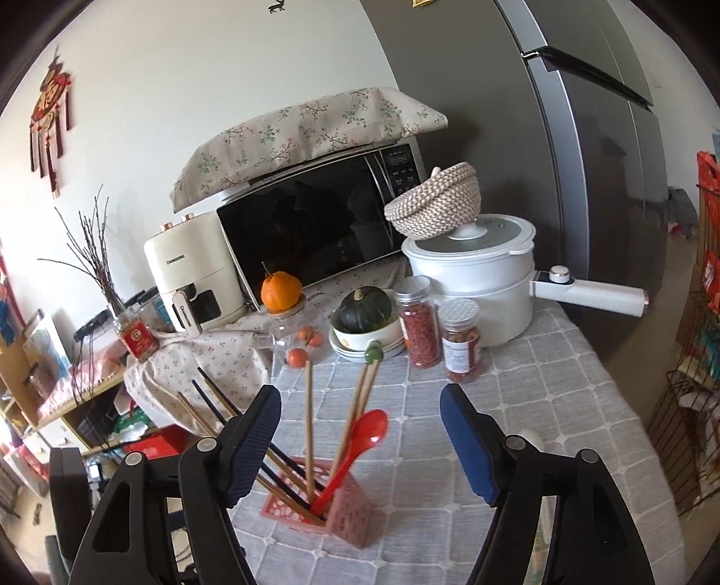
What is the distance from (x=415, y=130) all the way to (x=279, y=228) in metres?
0.357

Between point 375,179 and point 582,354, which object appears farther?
point 375,179

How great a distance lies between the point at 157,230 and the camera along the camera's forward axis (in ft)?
2.330

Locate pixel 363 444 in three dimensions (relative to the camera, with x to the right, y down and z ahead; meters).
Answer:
(0.001, 0.103, 0.208)

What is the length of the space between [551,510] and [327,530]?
0.759 feet

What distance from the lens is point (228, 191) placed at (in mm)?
472

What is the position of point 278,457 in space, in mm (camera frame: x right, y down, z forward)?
(-85, 143, 247)

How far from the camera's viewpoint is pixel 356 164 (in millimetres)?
522

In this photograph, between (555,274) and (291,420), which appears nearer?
(555,274)

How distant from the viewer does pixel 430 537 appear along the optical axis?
0.720ft

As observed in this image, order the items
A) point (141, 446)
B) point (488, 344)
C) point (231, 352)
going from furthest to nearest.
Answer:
point (141, 446) > point (231, 352) > point (488, 344)

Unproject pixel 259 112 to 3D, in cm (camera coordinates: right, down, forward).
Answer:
(-32.3, -64.5, 65.8)

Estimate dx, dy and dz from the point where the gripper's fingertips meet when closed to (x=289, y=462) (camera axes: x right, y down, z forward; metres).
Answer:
(-0.076, 0.113, 0.119)

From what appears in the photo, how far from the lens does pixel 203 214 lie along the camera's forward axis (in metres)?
0.560

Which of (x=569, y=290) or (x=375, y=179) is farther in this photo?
(x=375, y=179)

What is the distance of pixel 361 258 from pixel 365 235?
5.4 centimetres

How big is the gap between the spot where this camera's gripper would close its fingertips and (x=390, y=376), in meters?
0.344

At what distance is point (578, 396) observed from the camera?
28.7cm

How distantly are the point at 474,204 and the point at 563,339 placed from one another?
0.893 ft

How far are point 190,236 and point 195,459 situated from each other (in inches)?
25.10

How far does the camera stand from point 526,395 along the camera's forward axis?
0.333m

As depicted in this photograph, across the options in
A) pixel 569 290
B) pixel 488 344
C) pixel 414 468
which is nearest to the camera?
pixel 414 468

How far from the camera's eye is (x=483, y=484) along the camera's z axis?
0.213ft

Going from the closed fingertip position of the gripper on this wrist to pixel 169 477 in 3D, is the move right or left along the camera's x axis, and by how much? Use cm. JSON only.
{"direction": "left", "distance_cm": 6.0}

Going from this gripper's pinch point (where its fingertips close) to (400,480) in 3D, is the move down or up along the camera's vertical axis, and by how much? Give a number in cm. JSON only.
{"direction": "down", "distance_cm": 16.4}

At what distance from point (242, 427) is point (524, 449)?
90 mm

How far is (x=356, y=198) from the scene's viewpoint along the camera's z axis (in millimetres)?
557
